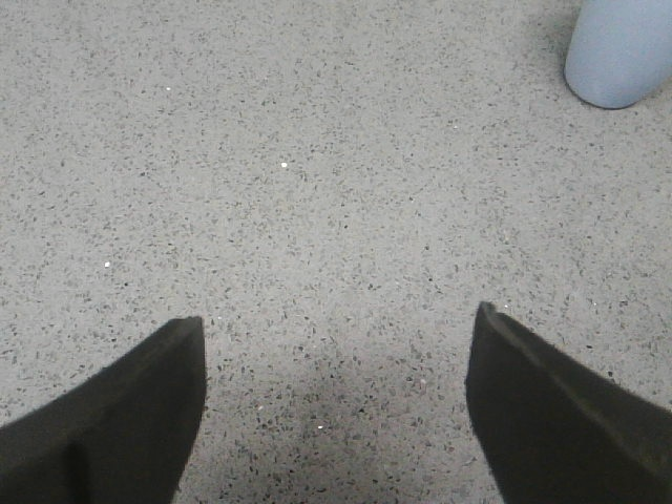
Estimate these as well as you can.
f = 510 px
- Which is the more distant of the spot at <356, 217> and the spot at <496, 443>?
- the spot at <356, 217>
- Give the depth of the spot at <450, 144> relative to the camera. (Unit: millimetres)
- 328 mm
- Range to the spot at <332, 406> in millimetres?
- 252 mm
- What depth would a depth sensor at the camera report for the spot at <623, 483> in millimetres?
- 67 mm
